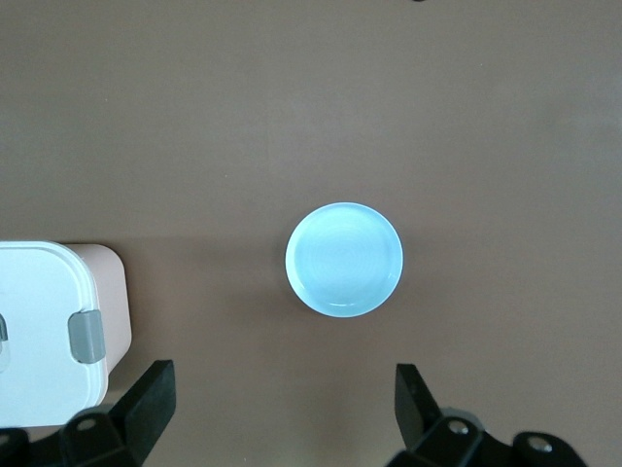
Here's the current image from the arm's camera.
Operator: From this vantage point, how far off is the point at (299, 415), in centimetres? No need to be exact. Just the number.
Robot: 65
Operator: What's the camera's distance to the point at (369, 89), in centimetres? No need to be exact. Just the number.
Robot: 57
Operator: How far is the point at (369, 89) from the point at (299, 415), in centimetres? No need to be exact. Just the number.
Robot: 55
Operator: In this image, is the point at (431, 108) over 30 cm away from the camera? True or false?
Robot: true
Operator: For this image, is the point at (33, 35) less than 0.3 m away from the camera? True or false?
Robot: false
